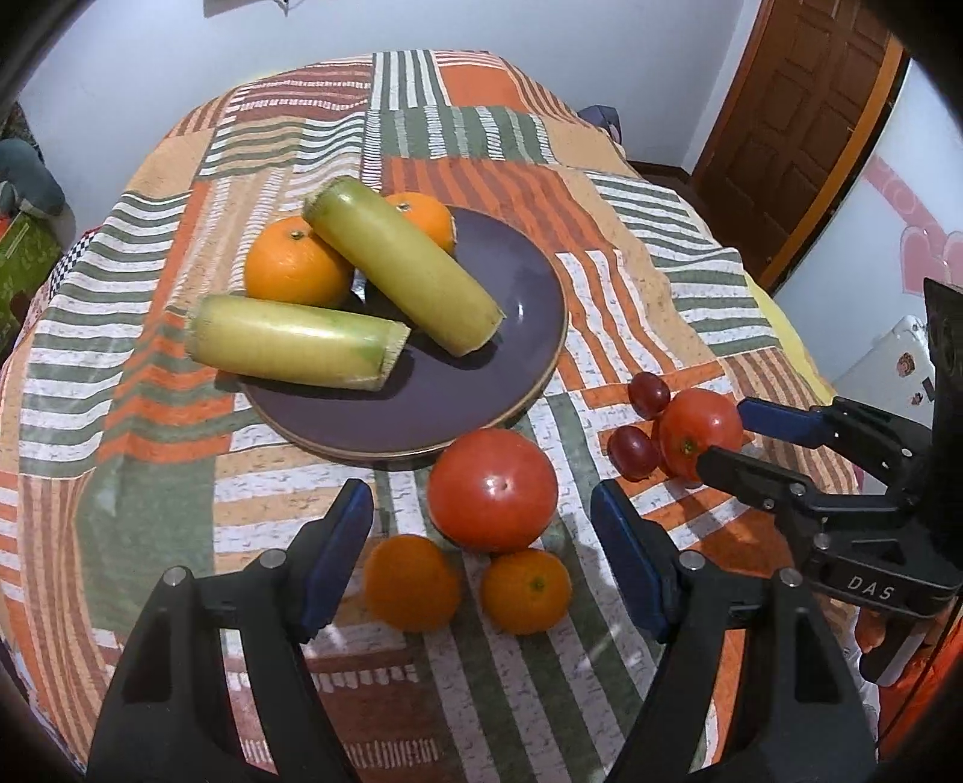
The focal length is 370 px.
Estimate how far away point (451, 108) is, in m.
0.36
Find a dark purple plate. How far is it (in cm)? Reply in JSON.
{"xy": [436, 398], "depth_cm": 17.8}
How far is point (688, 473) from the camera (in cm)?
15.6
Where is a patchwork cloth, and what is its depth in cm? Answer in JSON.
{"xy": [483, 694], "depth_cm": 10.4}
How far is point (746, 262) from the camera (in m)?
1.46
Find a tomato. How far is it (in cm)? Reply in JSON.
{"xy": [493, 485], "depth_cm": 12.0}
